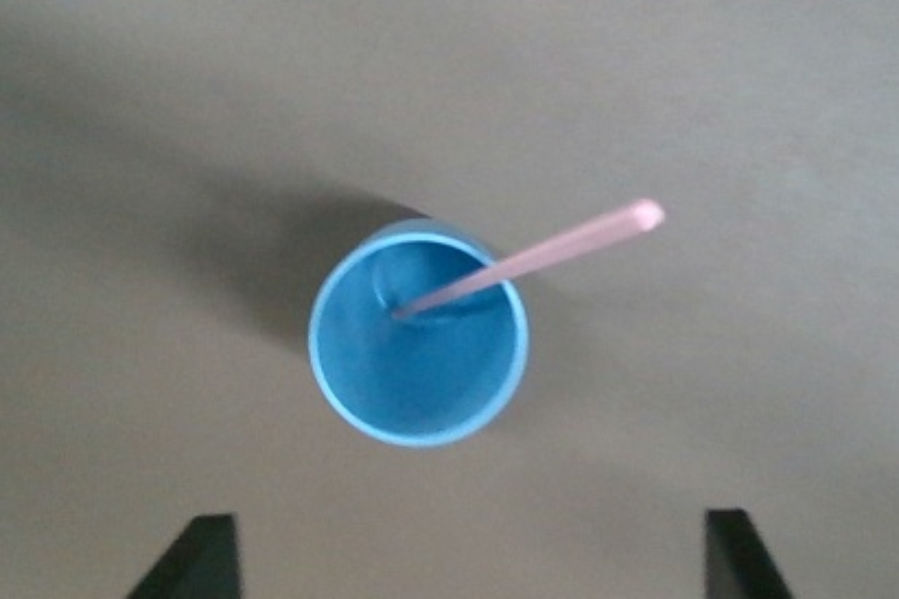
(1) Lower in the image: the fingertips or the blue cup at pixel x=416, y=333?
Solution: The fingertips are lower in the image.
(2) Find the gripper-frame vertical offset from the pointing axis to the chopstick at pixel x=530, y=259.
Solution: It's 0.027 m up in the gripper's frame.
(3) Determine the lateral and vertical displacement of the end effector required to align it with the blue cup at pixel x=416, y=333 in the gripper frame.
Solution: It's 0.041 m left and 0.022 m down.
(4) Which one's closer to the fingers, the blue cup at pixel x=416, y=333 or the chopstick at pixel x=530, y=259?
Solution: The chopstick, it's closer.
